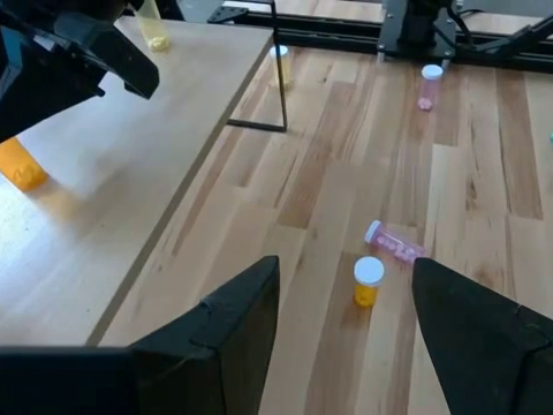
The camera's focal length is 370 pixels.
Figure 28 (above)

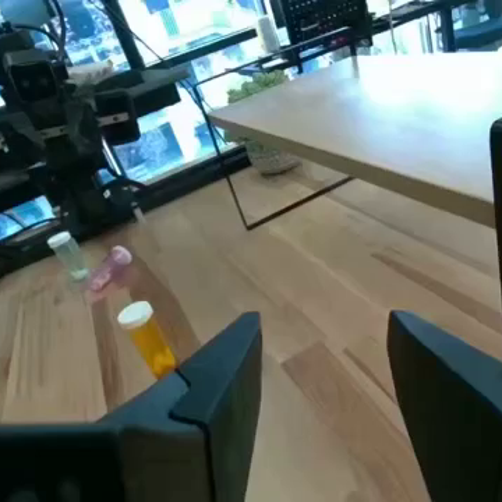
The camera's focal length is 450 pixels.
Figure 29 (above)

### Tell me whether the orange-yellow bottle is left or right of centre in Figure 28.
Left.

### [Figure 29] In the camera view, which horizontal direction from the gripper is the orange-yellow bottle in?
Left.

